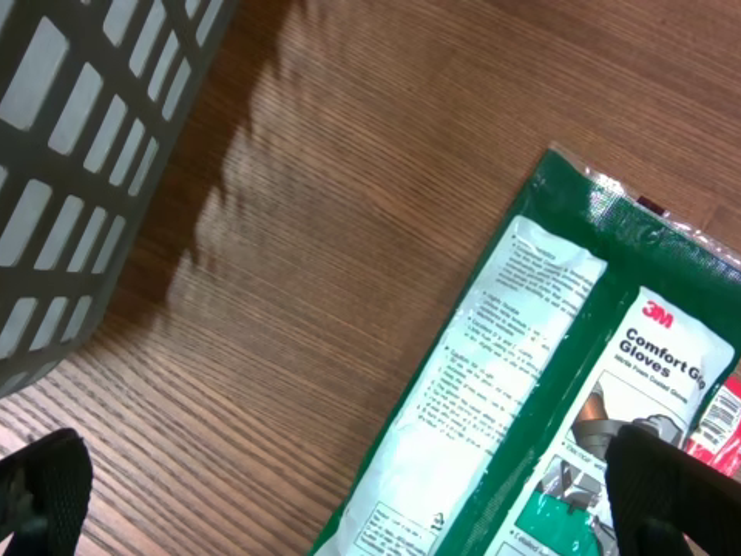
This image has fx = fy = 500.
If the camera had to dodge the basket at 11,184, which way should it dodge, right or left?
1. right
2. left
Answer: 1. right
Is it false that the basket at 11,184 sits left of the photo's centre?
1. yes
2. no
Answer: 2. no
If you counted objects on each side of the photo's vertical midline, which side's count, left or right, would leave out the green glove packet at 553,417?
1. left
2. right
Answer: 1. left
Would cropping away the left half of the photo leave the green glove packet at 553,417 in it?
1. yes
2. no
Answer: 1. yes
